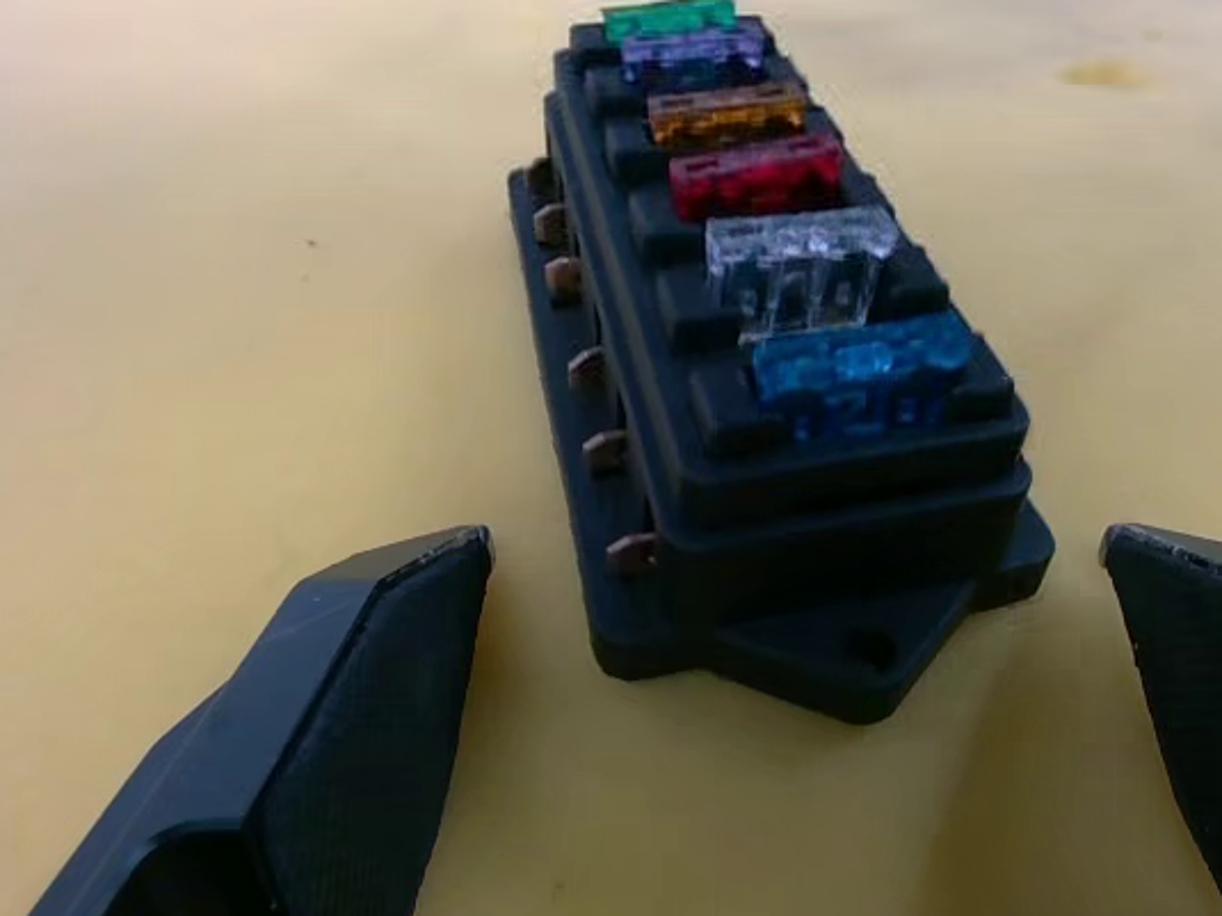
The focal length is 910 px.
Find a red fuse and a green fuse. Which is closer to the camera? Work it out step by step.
Red fuse: pixel (784, 177), depth ~ 11.3 cm
Green fuse: pixel (697, 12), depth ~ 14.4 cm
Depths: 11.3 < 14.4
Answer: red fuse
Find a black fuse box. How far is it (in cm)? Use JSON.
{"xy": [809, 572], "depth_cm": 9.2}
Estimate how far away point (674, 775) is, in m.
0.10
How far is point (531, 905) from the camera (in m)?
0.09
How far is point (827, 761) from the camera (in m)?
0.10
